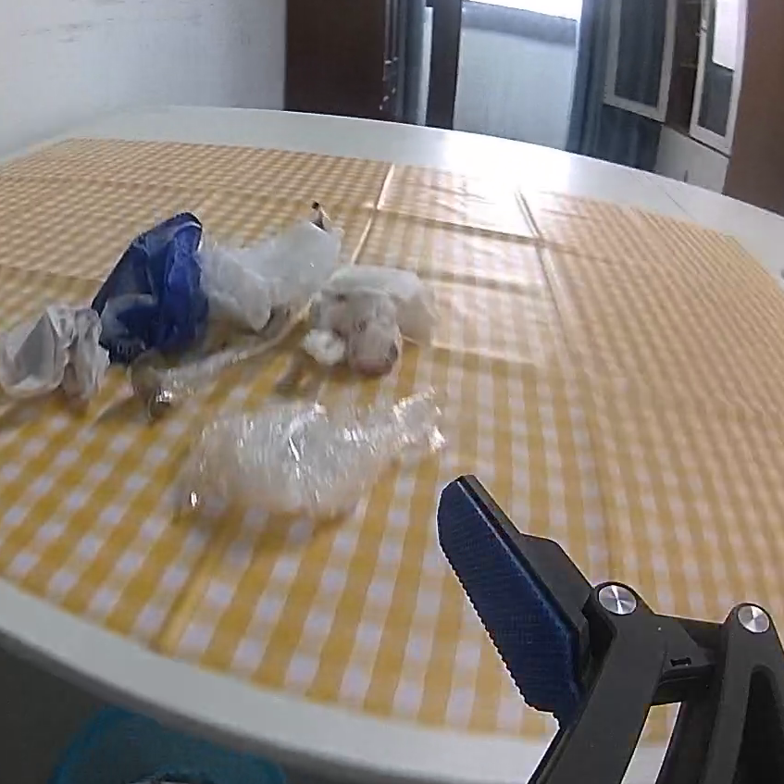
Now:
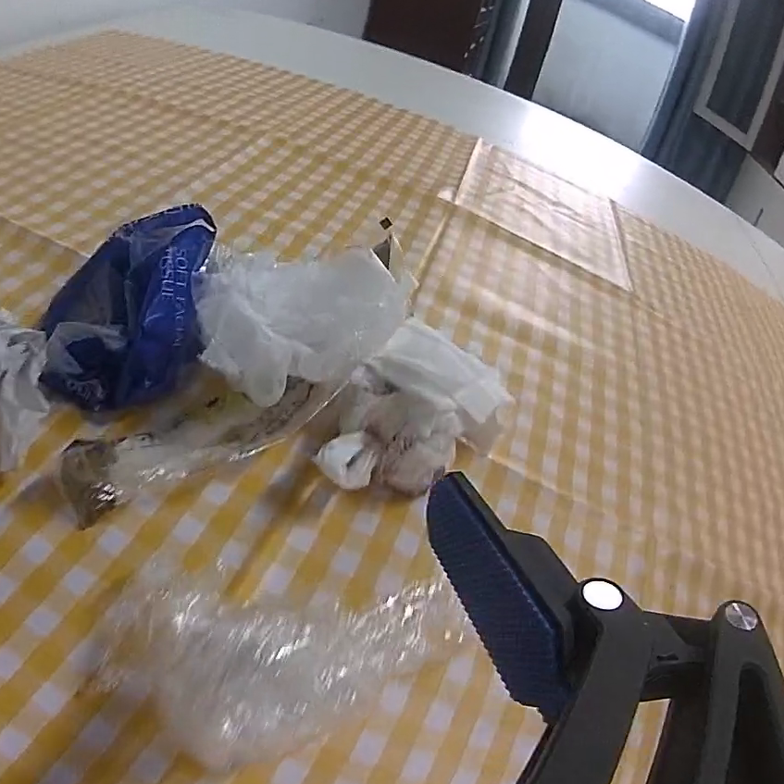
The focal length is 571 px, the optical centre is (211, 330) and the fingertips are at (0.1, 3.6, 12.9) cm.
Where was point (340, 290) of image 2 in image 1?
[292, 244]
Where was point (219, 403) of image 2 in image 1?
[228, 343]
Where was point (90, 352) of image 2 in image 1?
[132, 316]
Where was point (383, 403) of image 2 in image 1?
[339, 308]
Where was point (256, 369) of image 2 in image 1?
[249, 299]
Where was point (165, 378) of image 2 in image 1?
[187, 329]
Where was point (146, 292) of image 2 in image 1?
[165, 267]
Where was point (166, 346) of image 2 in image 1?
[185, 301]
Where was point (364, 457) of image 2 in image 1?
[335, 344]
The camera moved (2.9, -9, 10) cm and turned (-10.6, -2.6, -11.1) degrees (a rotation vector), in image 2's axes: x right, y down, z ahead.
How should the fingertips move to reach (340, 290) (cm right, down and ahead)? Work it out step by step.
In image 1: (292, 244)
Lens distortion: small
Without the rotation = (292, 244) rotated by (10.6, 2.6, 11.1) degrees = (349, 152)
Parallax in y = 152 - 290 = -138 px
Pixels from centre = 152 - 330 = -178 px
Depth = (focal length · move down - pixels from centre · move ahead) / parallax = (571 · (-9) - (-178) · 10) / (-138) = (-5139 - (-1780)) / (-138) = -3359 / (-138) = 24.3 cm
Right of the camera = (x - centre x) · depth / focal length = (340 - 211) · 24.3 / 571 = 5.5 cm
Down from the camera = (y - centre y) · depth / focal length = (290 - 330) · 24.3 / 571 = -1.7 cm
Offset = (right, down, depth) - fingertips = (5.5, -1.7, 24.3) - (0.1, 3.6, 12.9) = (5.4, -5.3, 11.4) cm
If I closed now, would that point be between the fingertips? no
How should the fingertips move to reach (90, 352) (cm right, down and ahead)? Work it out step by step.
In image 1: (132, 316)
Lens distortion: small
Without the rotation = (132, 316) rotated by (10.6, 2.6, 11.1) degrees = (171, 197)
Parallax in y = 197 - 352 = -155 px
Pixels from centre = 197 - 330 = -133 px
Depth = (focal length · move down - pixels from centre · move ahead) / parallax = (571 · (-9) - (-133) · 10) / (-155) = (-5139 - (-1330)) / (-155) = -3809 / (-155) = 24.6 cm
Right of the camera = (x - centre x) · depth / focal length = (90 - 211) · 24.6 / 571 = -5.2 cm
Down from the camera = (y - centre y) · depth / focal length = (352 - 330) · 24.6 / 571 = 0.9 cm
Offset = (right, down, depth) - fingertips = (-5.2, 0.9, 24.6) - (0.1, 3.6, 12.9) = (-5.3, -2.7, 11.7) cm
If I closed now, would that point be between the fingertips? no
